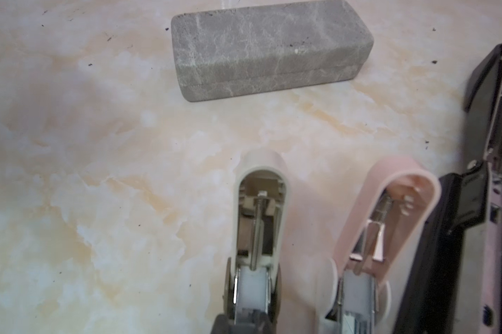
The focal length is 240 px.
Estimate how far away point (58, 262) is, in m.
0.140
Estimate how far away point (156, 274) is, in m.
0.137
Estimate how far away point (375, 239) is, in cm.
10.4
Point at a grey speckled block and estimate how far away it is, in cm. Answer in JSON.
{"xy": [267, 48], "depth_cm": 17.9}
